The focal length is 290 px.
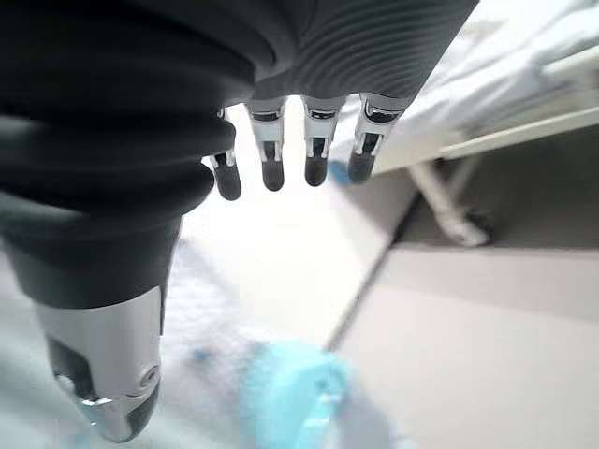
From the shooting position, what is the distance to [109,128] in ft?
0.138

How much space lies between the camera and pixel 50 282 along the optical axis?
0.161 ft

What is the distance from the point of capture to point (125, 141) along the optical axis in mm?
43

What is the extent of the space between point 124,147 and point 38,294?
0.031m

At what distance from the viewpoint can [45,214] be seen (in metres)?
0.043

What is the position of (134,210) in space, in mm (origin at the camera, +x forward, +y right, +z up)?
(48, -27, 3)

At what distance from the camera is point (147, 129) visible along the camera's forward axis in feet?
0.148

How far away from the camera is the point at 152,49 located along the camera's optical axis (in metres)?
0.040

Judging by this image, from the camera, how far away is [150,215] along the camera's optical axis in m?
0.050

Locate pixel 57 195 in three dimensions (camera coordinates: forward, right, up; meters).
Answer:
(0.044, -0.037, 0.005)

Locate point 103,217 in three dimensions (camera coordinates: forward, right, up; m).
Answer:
(0.046, -0.031, 0.001)

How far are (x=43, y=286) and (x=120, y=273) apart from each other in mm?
12

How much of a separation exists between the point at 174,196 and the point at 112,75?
2.1cm

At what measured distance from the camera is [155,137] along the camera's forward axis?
46 mm

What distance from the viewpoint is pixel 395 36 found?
0.221 feet
